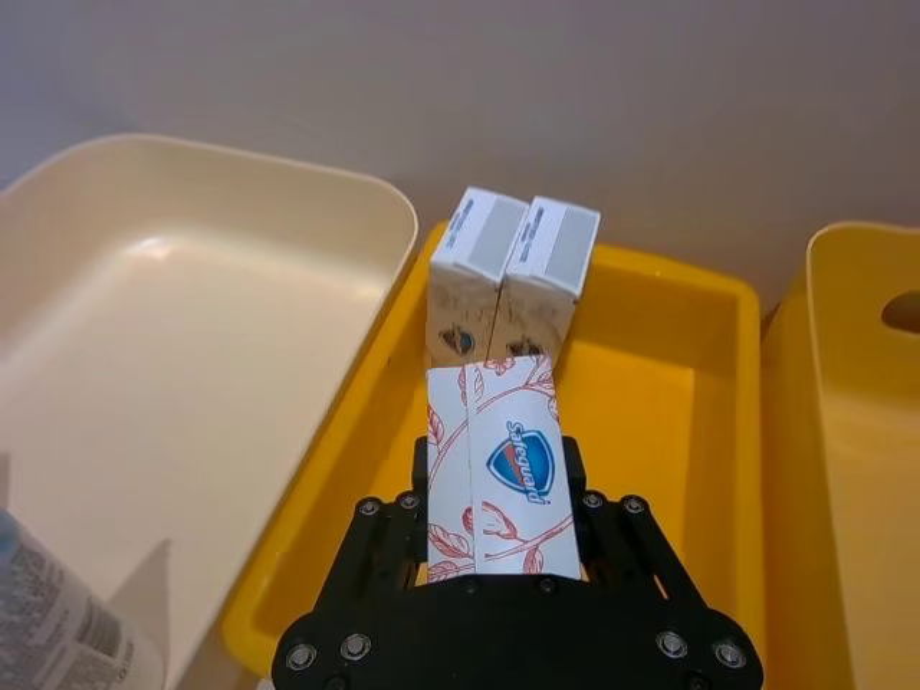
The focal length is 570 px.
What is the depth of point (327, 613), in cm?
11.7
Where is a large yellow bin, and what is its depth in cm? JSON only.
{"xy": [841, 345], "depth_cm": 30.8}
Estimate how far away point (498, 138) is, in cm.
30.0
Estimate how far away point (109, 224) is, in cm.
39.2
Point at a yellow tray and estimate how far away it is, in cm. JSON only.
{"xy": [656, 370], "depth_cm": 34.8}
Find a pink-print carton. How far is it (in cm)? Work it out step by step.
Pixel: (522, 502)
Opposite edges: (471, 471), (564, 466)
Span in pixels = sqrt((564 - 471)^2 + (471 - 466)^2) = 93 px
Actual span: about 2.3 cm
Distance from the camera = focal length * actual span / span in pixels = 570 * 2.3 / 93 = 14.1 cm
